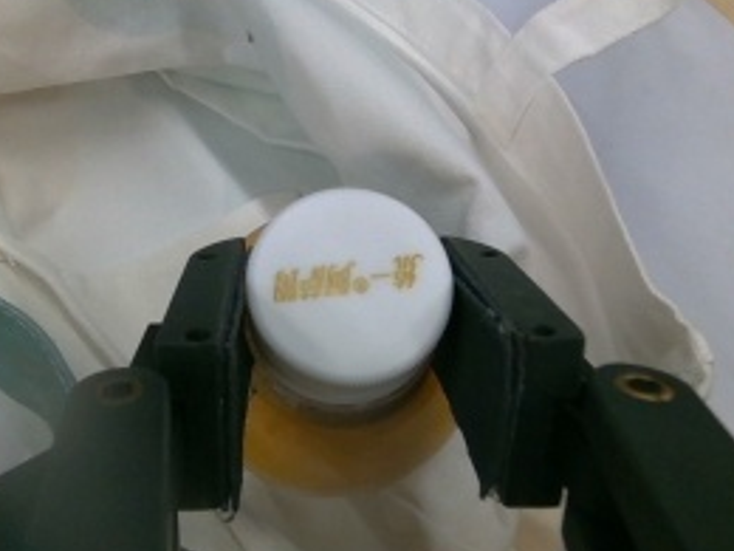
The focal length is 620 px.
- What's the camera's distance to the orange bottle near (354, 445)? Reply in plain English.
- The camera is separated from the orange bottle near (354, 445) by 9.6 centimeters.
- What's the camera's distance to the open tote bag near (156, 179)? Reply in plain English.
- The camera is separated from the open tote bag near (156, 179) by 26.2 centimeters.
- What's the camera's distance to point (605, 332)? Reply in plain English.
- The camera is separated from point (605, 332) by 18.4 centimeters.
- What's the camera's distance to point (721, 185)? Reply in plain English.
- The camera is separated from point (721, 185) by 29.2 centimeters.
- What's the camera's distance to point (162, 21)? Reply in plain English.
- The camera is separated from point (162, 21) by 22.1 centimeters.
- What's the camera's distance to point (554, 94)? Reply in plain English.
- The camera is separated from point (554, 94) by 20.1 centimeters.
